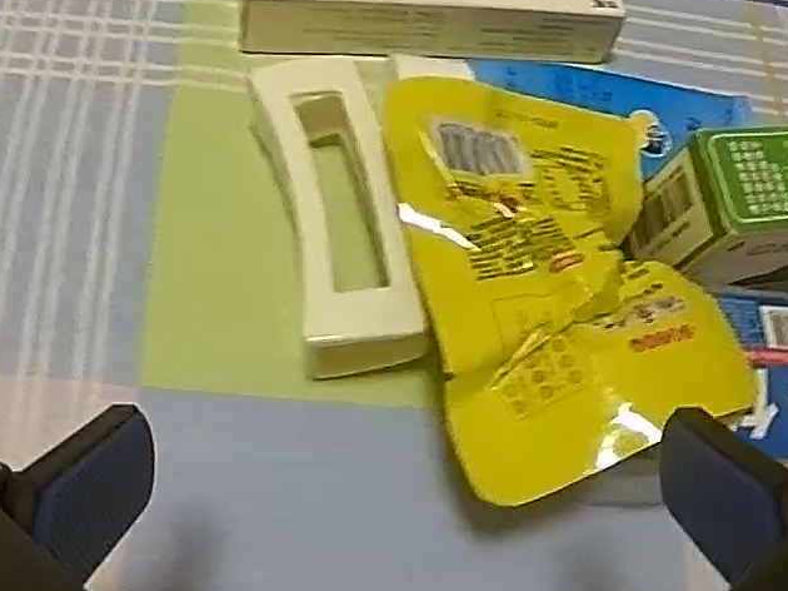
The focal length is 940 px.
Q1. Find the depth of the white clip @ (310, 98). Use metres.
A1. 0.245

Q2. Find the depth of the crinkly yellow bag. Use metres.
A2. 0.204

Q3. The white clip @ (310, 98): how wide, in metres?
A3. 0.025

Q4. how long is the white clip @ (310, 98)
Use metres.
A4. 0.084

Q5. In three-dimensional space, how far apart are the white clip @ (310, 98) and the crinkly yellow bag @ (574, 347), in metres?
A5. 0.095

